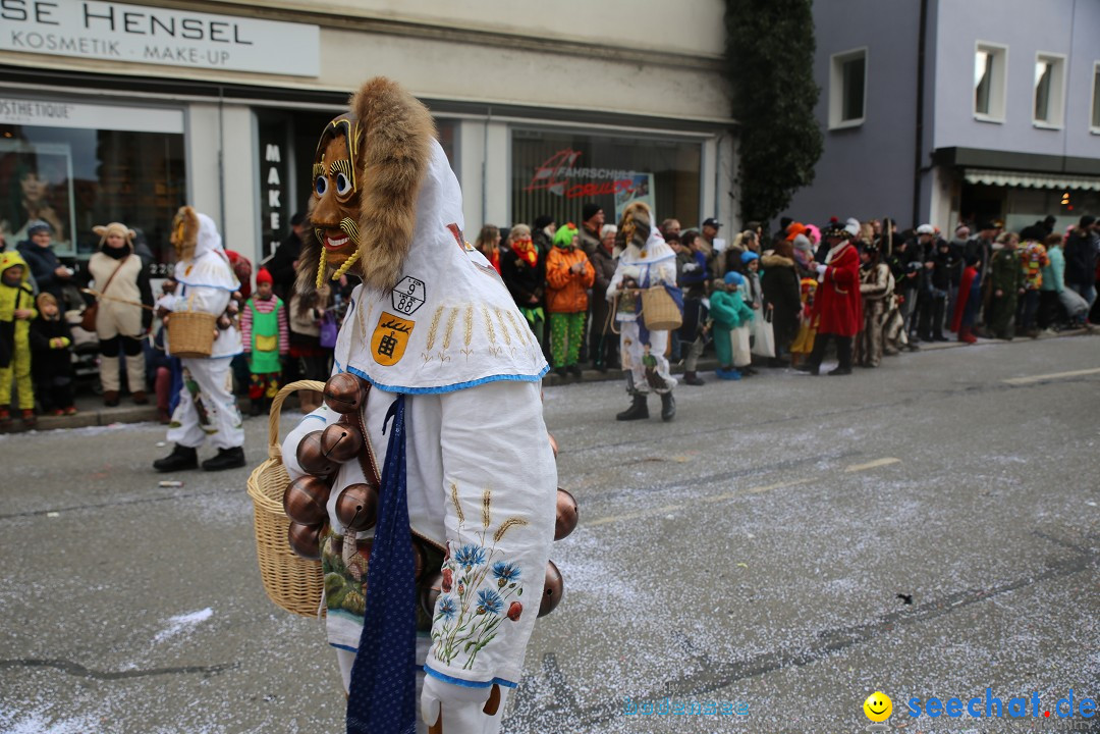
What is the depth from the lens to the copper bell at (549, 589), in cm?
191.4
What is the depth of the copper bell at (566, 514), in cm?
201.8
